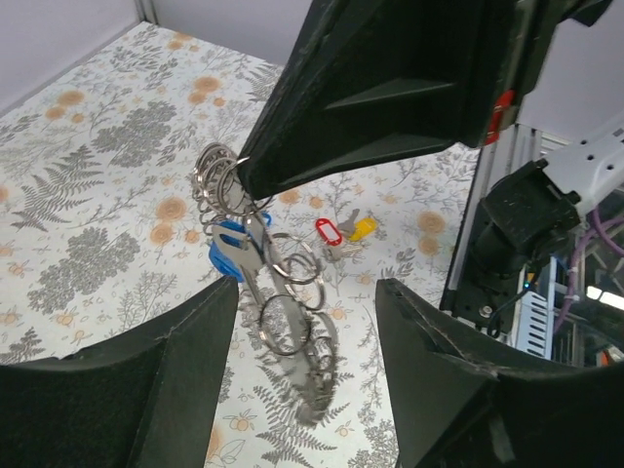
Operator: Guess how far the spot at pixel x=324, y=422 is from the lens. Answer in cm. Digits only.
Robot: 37.7
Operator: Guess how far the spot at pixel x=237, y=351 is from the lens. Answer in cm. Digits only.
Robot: 41.0
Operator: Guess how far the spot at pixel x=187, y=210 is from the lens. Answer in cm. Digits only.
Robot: 50.9
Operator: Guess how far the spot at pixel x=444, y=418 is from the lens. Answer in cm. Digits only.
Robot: 7.9
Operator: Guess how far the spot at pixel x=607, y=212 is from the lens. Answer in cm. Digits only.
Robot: 59.0
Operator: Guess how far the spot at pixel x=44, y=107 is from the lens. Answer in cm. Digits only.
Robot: 60.1
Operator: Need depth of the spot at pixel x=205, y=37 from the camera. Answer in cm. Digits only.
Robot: 78.9
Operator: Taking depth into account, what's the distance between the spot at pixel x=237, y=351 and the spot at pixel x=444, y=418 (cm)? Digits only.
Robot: 35.8
